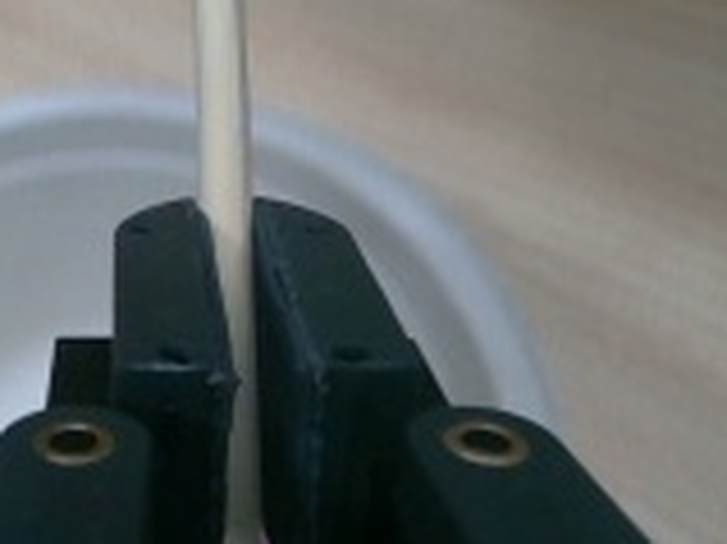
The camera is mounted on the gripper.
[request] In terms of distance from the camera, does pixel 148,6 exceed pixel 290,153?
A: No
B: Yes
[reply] B
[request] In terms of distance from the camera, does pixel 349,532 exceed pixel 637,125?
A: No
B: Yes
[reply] A
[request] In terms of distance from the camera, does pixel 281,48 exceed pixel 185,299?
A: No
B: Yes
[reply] B
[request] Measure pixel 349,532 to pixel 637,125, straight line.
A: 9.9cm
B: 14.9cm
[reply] B
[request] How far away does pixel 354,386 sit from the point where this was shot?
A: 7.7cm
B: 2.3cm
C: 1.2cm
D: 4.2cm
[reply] A
